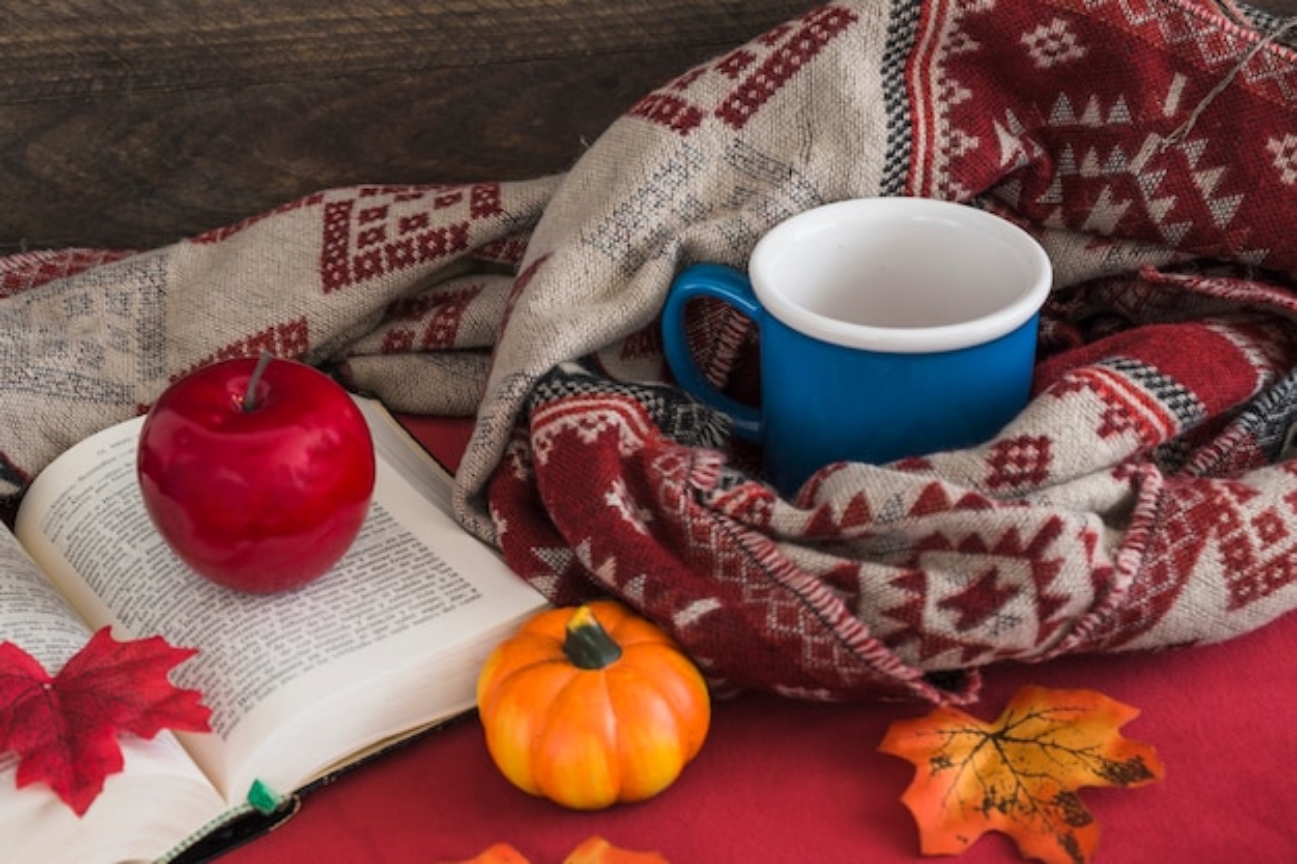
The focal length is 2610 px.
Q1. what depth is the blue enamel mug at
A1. around 0.74 meters

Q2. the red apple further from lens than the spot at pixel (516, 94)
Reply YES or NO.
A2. NO

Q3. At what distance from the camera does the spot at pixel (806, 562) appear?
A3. around 0.73 meters

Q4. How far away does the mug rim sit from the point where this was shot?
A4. around 0.73 meters

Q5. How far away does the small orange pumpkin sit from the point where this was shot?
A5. around 0.70 meters

